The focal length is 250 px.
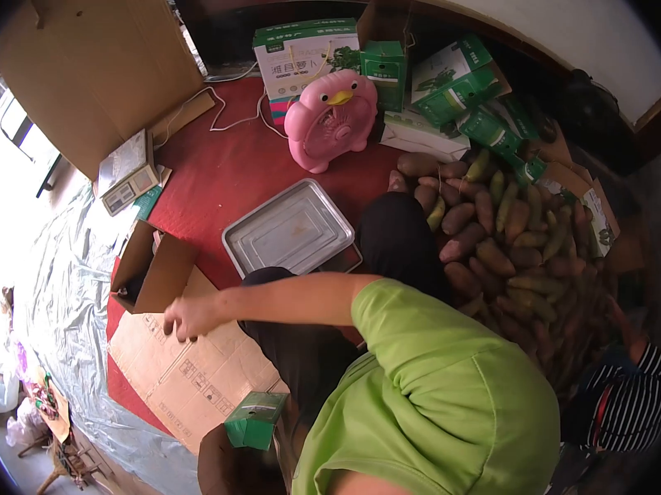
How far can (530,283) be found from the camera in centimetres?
63.4

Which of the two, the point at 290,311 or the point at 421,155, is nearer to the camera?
the point at 290,311

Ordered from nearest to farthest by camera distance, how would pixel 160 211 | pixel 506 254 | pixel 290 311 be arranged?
pixel 290 311, pixel 506 254, pixel 160 211

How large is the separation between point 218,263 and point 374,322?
716 millimetres

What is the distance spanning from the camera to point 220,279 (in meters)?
0.812

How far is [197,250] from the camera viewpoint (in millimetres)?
819

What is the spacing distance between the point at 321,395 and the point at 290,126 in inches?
26.22

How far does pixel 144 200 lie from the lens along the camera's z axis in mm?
868

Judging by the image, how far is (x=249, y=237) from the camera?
28.87 inches

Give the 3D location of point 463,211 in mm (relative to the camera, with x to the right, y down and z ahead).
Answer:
(458, -123, 783)

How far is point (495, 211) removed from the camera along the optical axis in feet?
2.538

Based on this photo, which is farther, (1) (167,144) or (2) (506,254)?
(1) (167,144)

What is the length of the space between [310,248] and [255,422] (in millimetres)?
490

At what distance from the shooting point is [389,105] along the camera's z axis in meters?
0.779

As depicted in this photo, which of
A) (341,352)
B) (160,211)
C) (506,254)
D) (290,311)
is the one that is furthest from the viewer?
(160,211)

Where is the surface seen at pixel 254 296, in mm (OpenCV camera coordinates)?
(-93, 61, 300)

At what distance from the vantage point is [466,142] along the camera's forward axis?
2.628ft

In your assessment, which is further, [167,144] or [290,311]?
[167,144]

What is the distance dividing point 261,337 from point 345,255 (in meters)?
0.408

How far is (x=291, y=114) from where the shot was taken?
2.070 ft

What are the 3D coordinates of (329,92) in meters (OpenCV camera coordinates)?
(0.000, -0.414, 0.585)

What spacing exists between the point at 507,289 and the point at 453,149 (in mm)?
542

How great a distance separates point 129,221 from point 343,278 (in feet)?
3.481
